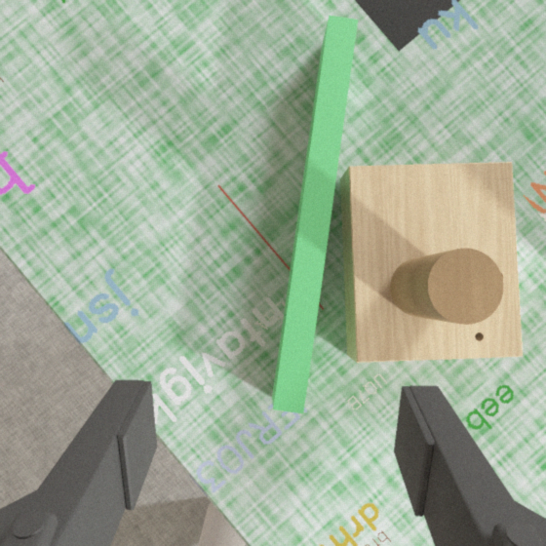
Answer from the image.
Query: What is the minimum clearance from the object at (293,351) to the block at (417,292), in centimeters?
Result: 0.5 cm
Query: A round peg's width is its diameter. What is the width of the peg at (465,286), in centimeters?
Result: 2.8 cm
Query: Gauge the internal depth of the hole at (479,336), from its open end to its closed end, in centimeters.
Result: 0.7 cm
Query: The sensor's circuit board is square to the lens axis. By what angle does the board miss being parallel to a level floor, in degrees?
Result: 3 deg
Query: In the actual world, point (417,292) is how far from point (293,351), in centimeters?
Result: 6.5 cm
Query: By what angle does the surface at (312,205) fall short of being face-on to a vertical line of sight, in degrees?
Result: 0 deg
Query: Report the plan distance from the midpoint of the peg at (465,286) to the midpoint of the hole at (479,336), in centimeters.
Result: 3.7 cm
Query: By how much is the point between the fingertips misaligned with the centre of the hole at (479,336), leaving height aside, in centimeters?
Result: 10.0 cm
